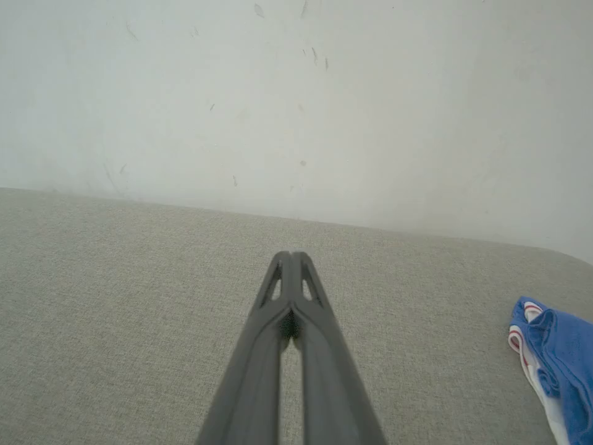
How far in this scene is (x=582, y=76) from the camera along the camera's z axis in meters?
0.39

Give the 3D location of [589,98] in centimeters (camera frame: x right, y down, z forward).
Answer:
(39.8, -16.8, 40.0)

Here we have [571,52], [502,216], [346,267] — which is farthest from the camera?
[502,216]

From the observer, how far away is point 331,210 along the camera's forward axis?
1.843 feet

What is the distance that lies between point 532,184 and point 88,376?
1.985 ft

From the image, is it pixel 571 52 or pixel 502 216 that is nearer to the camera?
pixel 571 52

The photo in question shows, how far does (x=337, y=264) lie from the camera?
0.34 m

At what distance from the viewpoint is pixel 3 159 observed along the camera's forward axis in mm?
636

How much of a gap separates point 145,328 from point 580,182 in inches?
24.31

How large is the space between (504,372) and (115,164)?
0.67 meters

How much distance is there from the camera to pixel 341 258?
35.4 cm

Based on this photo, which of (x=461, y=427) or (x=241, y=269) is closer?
(x=461, y=427)

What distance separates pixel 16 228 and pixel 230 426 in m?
0.47

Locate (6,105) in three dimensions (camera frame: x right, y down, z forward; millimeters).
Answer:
(-566, -228, 563)

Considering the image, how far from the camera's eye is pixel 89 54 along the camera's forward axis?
1.583 ft

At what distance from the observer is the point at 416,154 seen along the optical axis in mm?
483

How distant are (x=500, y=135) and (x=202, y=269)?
455 millimetres

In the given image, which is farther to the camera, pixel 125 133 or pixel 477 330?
pixel 125 133

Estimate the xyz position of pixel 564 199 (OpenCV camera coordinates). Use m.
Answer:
(0.425, -0.037, 0.477)

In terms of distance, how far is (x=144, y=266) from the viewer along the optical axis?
1.043ft

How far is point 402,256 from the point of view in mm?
371

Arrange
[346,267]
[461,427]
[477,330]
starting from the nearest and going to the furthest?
[461,427], [477,330], [346,267]

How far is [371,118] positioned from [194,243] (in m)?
0.32
